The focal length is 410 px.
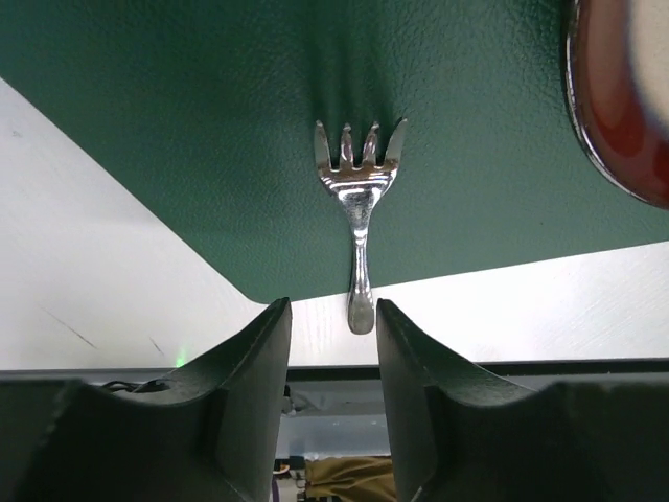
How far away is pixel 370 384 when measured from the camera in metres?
0.357

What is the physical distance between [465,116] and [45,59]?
10.9cm

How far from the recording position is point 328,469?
3.402 ft

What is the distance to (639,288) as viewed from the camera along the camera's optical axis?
0.220 m

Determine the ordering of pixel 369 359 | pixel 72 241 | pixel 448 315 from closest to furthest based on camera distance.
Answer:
1. pixel 72 241
2. pixel 448 315
3. pixel 369 359

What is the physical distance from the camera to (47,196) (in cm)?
14.0

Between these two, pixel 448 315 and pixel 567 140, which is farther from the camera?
pixel 448 315

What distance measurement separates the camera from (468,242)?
174 mm

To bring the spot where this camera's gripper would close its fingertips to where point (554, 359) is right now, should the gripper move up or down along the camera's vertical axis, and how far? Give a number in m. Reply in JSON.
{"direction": "down", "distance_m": 0.065}

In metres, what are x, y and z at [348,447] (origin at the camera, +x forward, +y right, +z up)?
(0.669, 0.019, -0.310)

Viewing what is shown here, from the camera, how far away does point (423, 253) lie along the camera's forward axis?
180 millimetres

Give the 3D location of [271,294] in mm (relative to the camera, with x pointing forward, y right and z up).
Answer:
(210, -34, -19)

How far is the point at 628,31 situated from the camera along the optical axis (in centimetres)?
8.4

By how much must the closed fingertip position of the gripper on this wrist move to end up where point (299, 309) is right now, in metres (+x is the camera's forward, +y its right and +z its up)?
(0.078, -0.019, -0.011)

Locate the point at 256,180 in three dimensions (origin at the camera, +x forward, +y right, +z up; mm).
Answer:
(137, -27, 26)

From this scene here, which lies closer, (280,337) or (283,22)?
(283,22)

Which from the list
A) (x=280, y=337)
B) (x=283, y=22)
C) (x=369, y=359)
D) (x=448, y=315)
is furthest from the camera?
(x=369, y=359)

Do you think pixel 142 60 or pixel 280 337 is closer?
pixel 142 60

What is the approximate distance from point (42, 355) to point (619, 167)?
0.334 metres

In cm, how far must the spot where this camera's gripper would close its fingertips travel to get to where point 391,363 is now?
4.5

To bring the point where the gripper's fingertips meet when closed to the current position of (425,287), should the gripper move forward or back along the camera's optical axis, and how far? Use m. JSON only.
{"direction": "forward", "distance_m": 0.060}

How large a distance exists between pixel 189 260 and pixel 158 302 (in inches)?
2.01

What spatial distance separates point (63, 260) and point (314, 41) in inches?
5.85

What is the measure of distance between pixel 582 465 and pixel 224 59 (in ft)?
0.344

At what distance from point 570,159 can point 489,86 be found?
0.148 feet

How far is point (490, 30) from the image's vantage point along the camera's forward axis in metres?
0.095

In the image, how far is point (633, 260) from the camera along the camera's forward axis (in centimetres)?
19.3
